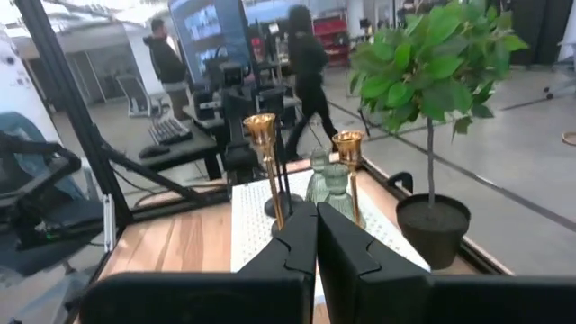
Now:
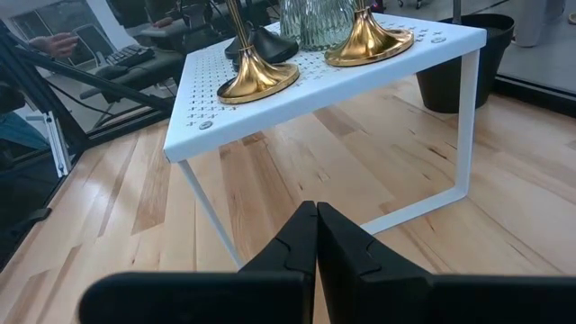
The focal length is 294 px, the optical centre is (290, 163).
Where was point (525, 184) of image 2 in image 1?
out of view
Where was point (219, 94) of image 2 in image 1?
hidden
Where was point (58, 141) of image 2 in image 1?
[111, 220]
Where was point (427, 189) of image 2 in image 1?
out of view
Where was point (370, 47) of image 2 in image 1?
hidden
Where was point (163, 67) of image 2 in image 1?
[198, 152]
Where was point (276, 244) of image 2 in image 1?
on the gripper
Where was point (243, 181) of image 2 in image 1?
hidden
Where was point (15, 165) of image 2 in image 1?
[67, 229]
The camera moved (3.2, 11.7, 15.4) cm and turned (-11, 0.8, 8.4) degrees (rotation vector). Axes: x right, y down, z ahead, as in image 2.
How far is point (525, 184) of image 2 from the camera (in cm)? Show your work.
Match in image 1: out of view, so can't triangulate
Depth ≈ 27.5 cm
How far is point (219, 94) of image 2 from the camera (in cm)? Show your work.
Match in image 1: hidden, so can't triangulate
Depth ≈ 20.8 cm
